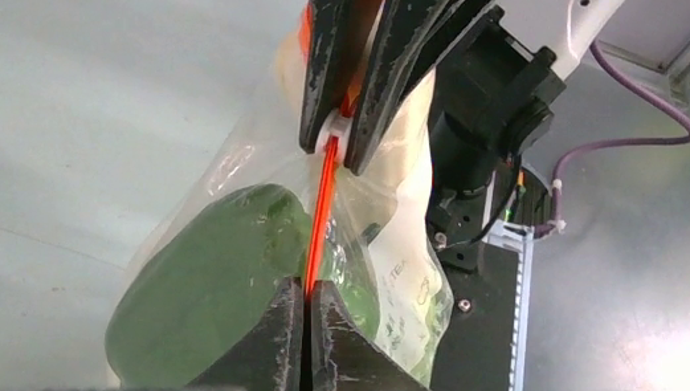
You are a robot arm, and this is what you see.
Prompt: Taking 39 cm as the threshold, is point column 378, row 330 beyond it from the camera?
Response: No

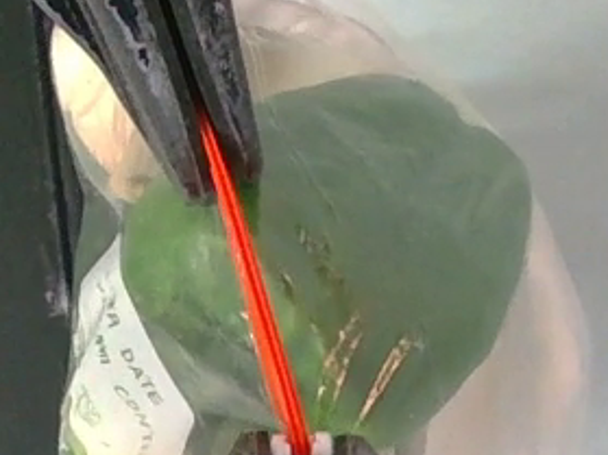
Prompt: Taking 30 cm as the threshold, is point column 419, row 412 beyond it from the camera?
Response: No

